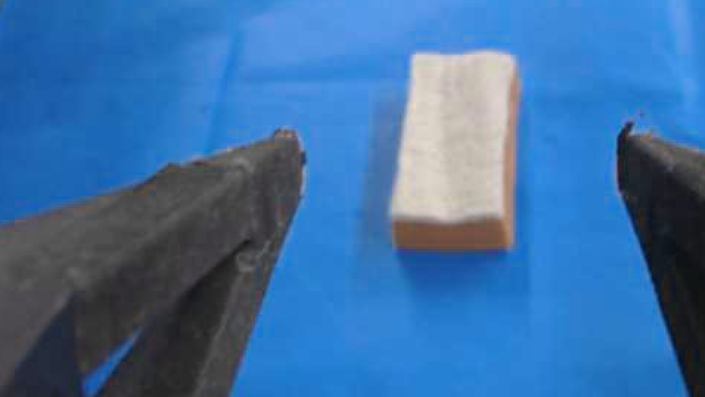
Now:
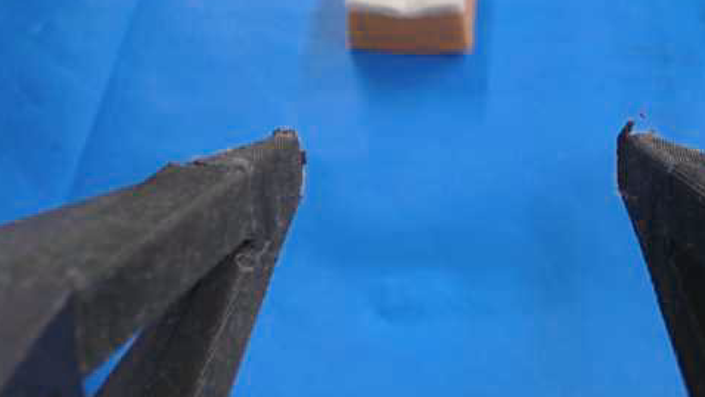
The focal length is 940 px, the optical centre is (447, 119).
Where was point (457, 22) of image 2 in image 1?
[498, 227]
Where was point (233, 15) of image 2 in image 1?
hidden
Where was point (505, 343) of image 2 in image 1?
out of view
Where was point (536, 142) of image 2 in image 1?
[580, 348]
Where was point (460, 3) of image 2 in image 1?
[499, 211]
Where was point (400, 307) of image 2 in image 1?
out of view
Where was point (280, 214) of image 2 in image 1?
on the gripper
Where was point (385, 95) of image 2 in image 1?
[432, 300]
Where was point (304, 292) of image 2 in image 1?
out of view
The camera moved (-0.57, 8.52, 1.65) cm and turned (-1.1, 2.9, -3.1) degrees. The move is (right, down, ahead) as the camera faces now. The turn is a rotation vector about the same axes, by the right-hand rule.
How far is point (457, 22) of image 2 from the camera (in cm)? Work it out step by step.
Match in image 1: (498, 227)
Lens distortion: small
With the camera's turn undone = (498, 227) rotated by (1.1, -2.9, 3.1) degrees = (445, 210)
Shift in y = 210 − 22 = 188 px
Pixels from centre = 210 − 119 = 91 px
Depth = (focal length × move down − pixels from centre × move ahead) ÷ shift = (940 × 8.52 − 91 × 1.65) ÷ 188 = (8008.8 − 150.15) ÷ 188 = 7858.65 ÷ 188 = 41.8 cm
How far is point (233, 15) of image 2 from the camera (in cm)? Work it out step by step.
Match in image 1: hidden, so can't triangulate
Estimated depth ≈ 45.5 cm
